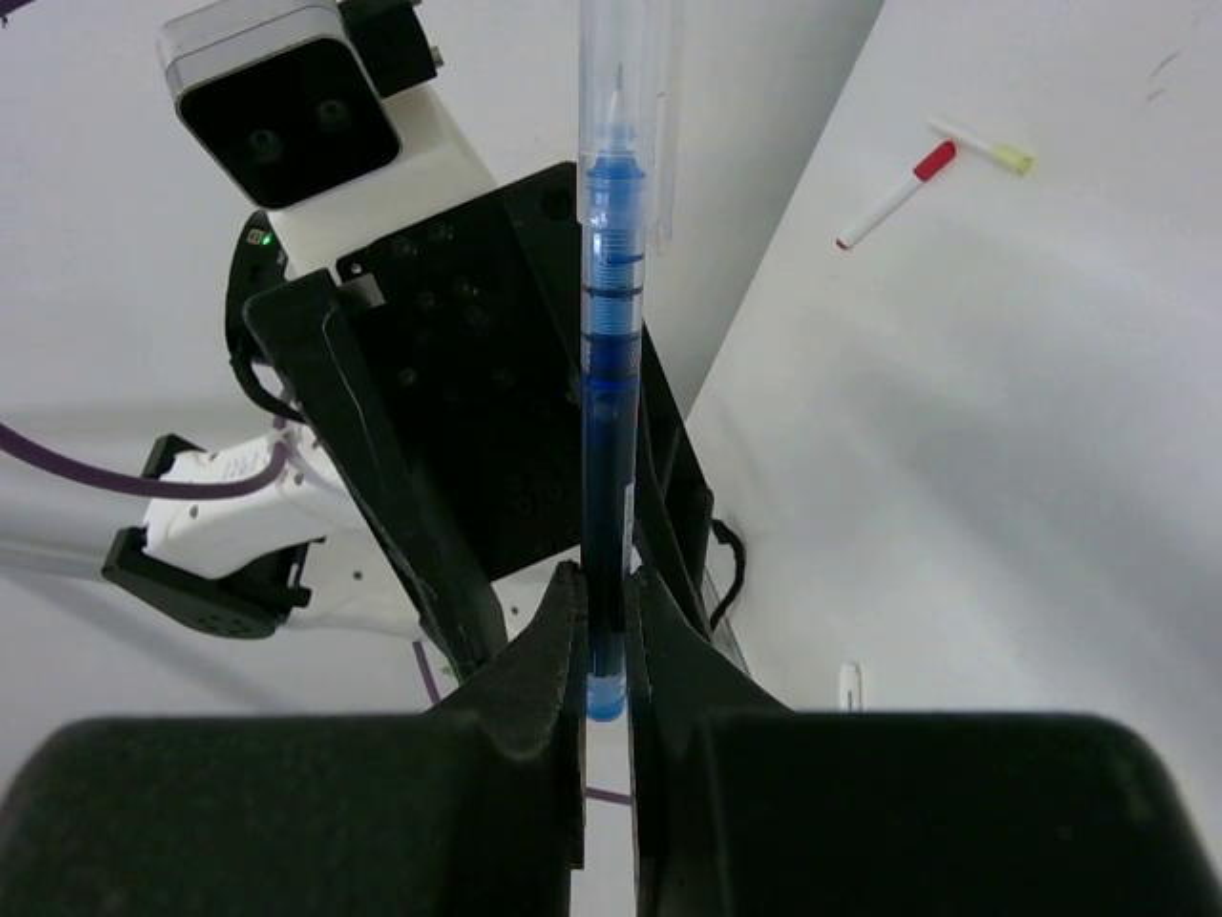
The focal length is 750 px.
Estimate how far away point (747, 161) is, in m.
0.80
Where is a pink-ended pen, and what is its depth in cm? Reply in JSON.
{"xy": [944, 151], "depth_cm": 53.2}
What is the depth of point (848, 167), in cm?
66.1
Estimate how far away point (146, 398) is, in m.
0.83
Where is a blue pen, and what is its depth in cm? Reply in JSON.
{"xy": [631, 37], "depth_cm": 10.1}
